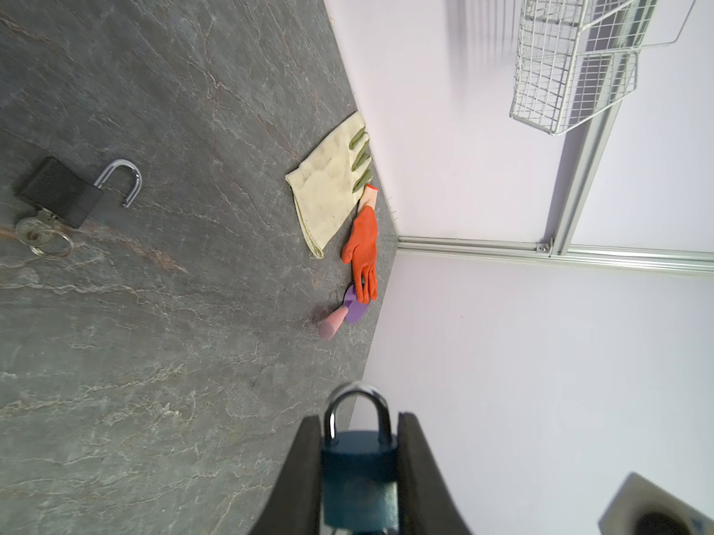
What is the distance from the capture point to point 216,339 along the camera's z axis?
0.309 meters

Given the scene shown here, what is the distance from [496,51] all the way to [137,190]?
1.674ft

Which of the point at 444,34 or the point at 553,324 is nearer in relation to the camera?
the point at 444,34

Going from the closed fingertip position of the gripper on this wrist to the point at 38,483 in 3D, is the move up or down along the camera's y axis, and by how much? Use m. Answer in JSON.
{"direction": "down", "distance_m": 0.081}

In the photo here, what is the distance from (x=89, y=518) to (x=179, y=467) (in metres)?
0.070

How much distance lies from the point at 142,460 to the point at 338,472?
27.2cm

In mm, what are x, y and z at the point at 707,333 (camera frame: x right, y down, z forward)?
(682, 121, 597)

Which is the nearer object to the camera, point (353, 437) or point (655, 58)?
point (353, 437)

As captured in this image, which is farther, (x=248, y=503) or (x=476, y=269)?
(x=476, y=269)

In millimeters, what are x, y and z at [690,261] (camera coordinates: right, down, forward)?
(705, -11, 646)

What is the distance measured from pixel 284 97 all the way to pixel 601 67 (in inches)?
16.86

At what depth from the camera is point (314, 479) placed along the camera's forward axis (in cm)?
6.5

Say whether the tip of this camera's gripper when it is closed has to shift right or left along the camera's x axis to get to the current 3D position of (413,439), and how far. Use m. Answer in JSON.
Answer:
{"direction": "right", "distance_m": 0.017}

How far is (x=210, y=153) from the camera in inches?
11.13

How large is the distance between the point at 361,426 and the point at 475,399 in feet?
0.826

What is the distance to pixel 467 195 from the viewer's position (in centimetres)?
70.3

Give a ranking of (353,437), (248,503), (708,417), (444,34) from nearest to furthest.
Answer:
(353,437)
(248,503)
(444,34)
(708,417)

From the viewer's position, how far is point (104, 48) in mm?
202

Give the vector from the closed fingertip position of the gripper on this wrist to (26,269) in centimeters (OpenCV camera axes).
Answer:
(-19.7, -4.9, 8.4)

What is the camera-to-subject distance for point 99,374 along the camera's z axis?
0.218 meters

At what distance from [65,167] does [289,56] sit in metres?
0.286

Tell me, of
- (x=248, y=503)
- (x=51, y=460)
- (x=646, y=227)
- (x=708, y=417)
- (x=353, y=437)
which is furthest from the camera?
(x=646, y=227)

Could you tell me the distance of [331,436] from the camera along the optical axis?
8.3cm

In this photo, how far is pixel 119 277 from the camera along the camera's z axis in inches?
8.79

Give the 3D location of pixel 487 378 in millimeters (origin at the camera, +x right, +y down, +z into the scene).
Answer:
(287, 228, 667)

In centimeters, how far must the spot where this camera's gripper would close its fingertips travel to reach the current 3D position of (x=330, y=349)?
45.4

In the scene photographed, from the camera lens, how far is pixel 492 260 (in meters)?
0.801
